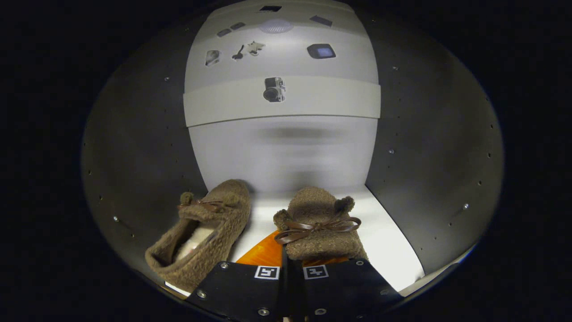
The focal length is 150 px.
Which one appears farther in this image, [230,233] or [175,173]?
[175,173]

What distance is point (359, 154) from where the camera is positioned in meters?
0.243

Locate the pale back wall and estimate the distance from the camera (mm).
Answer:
(286, 152), 235 mm

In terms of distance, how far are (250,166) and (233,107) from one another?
0.383 feet

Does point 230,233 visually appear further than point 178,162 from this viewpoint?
No

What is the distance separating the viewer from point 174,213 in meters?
0.157

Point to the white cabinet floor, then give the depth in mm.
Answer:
[393,251], 126 mm

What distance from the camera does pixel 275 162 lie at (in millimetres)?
244

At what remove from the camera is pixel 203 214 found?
12.3 centimetres

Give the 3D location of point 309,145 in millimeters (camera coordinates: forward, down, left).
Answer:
(231, -40, -29)

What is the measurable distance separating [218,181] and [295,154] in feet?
0.518

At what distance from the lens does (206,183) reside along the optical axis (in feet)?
0.852

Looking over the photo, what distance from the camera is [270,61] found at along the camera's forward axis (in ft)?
0.534

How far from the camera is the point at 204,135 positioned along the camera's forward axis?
0.212m

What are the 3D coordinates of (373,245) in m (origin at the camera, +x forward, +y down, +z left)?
(0.146, 0.122, -0.112)

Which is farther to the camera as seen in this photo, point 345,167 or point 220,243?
point 345,167

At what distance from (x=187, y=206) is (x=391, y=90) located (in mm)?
330

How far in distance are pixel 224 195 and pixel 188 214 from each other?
6.3cm

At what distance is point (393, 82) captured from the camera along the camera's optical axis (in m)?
0.138
